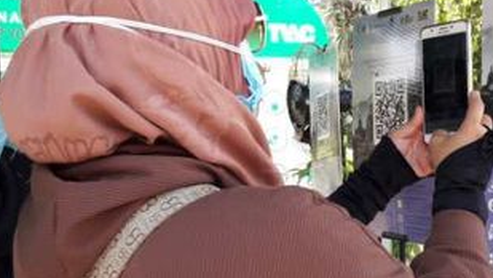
Width across the smartphone, please. [m] 0.06
What is the longest dimension of the smartphone, in m? 0.14
What's the camera depth reading for the brown hijab seen at 133,66, in m? 1.15
